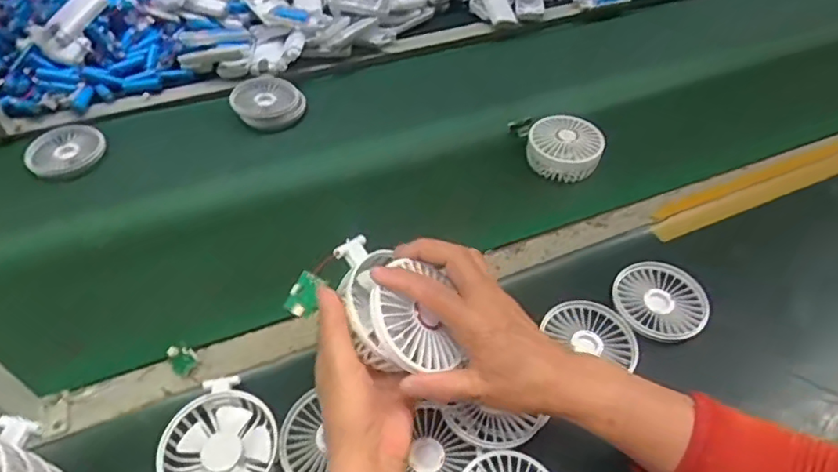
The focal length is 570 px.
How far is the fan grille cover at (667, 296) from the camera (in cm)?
58.3
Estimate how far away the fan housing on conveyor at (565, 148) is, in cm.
72.2
